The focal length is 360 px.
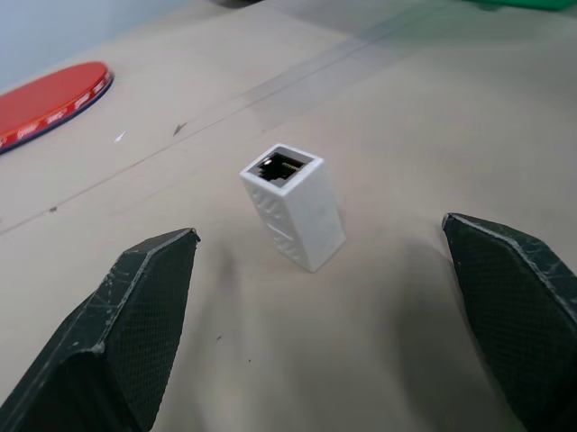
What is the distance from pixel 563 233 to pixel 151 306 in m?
0.099

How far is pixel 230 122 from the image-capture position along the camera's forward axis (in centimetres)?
19.0

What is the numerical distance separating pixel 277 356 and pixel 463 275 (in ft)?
0.167

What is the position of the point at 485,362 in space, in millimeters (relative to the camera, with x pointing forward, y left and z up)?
(75, -42, -31)

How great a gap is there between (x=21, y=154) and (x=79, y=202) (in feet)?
0.420

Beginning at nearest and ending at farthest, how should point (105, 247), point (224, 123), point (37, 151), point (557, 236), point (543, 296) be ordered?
point (543, 296)
point (557, 236)
point (105, 247)
point (224, 123)
point (37, 151)

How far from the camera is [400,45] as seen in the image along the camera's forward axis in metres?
0.197

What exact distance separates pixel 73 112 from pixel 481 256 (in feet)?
1.011

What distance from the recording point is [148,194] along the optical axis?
0.163 meters

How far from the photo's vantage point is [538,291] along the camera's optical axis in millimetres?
61

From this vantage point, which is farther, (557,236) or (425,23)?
(425,23)

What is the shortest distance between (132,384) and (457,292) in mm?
75

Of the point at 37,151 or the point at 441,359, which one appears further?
the point at 37,151

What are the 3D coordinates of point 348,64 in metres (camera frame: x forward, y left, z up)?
(0.199, -0.034, 0.086)

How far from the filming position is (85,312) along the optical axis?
6.1 centimetres

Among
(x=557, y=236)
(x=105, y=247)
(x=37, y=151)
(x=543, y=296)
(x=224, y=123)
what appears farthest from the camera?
(x=37, y=151)

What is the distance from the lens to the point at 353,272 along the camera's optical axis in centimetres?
10.1

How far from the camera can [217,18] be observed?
0.383 meters

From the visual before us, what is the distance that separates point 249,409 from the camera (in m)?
0.081

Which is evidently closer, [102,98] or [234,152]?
[234,152]

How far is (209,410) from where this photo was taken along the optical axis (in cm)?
8.3

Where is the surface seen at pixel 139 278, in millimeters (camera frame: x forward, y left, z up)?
(68, 29, -12)

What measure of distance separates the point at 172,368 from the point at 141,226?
6.9 cm
